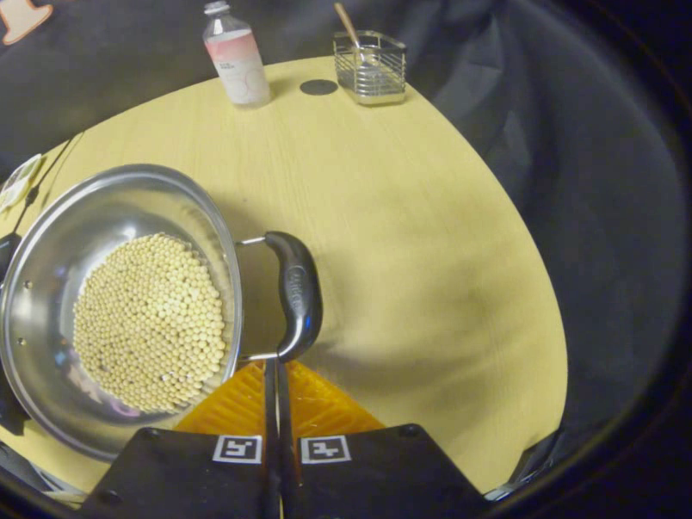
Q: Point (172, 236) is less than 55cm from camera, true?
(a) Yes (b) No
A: (a) Yes
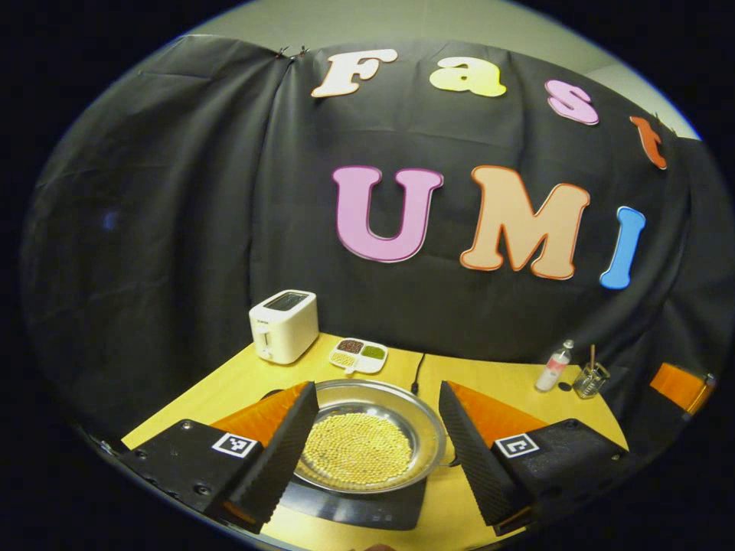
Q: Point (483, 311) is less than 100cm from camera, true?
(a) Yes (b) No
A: (a) Yes
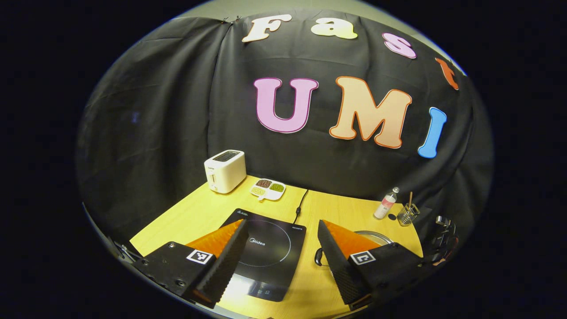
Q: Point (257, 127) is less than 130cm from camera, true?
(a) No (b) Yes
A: (b) Yes
